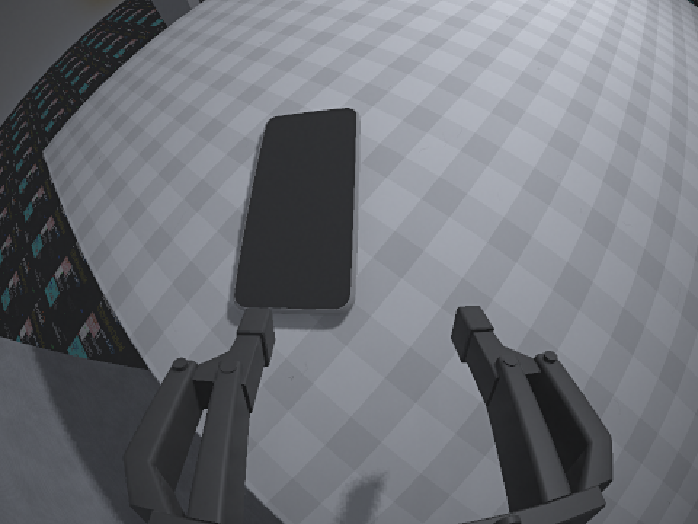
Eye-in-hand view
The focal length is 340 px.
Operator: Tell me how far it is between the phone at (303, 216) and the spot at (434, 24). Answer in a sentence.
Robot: The vector from the phone at (303, 216) to the spot at (434, 24) has a length of 24.6 cm.
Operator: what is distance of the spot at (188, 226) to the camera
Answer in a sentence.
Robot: Relative to the camera, the spot at (188, 226) sits at a depth of 22.5 cm.
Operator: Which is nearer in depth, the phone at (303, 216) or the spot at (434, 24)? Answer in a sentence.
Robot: Of the two, the phone at (303, 216) and the spot at (434, 24), the one nearest the camera is the phone at (303, 216).
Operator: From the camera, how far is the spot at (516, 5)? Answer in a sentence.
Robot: The distance between the lens and the spot at (516, 5) is 27.6 cm.
